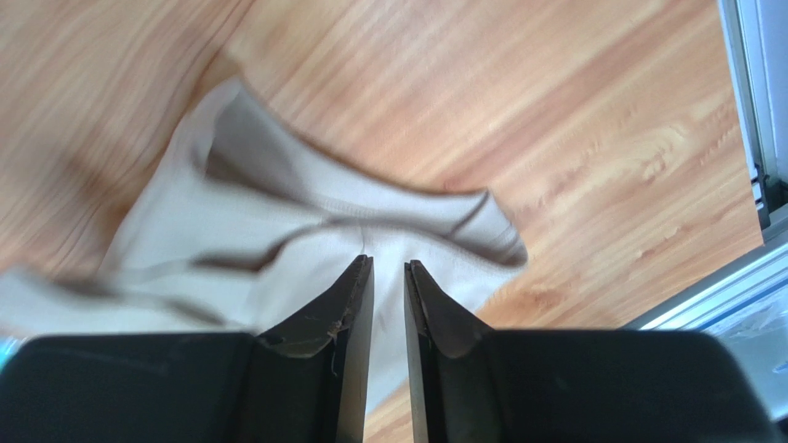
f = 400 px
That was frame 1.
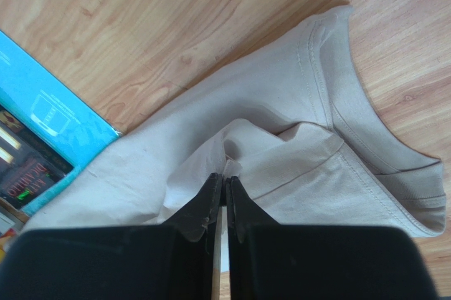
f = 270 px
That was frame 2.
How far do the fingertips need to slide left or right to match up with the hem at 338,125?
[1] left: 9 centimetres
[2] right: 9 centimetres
2
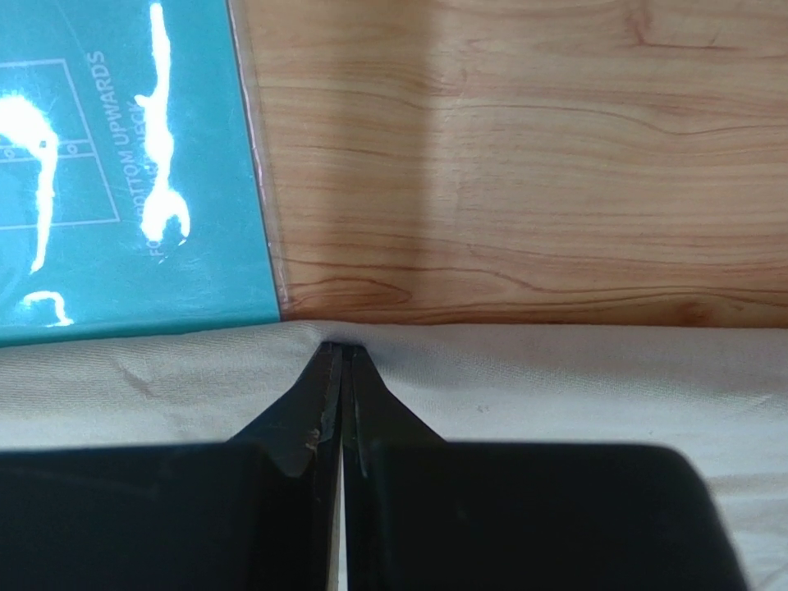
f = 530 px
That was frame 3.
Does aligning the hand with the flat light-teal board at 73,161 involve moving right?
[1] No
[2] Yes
1
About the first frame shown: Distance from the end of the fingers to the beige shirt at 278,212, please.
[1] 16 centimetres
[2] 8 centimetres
2
